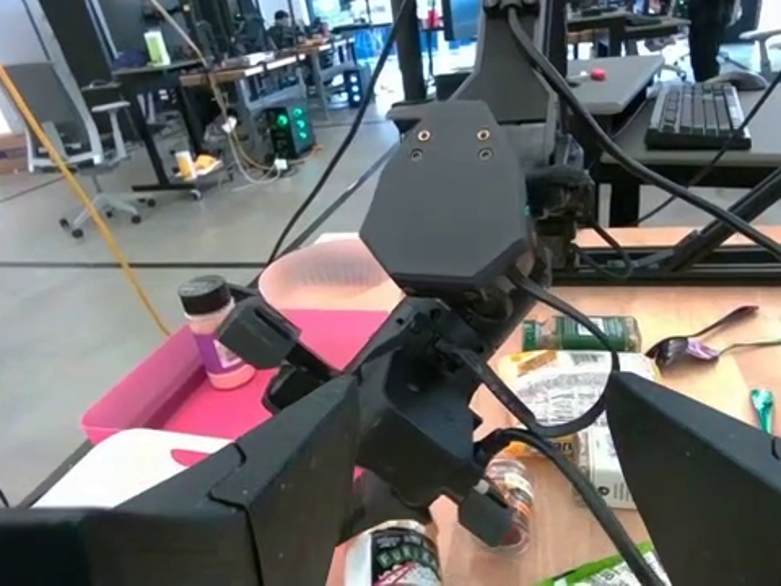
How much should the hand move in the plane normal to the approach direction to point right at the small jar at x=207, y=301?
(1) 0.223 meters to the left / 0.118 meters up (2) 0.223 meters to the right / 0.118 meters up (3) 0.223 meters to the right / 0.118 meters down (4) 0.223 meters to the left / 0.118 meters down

4

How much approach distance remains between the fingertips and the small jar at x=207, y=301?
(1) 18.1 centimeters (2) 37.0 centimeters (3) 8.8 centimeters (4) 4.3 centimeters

2

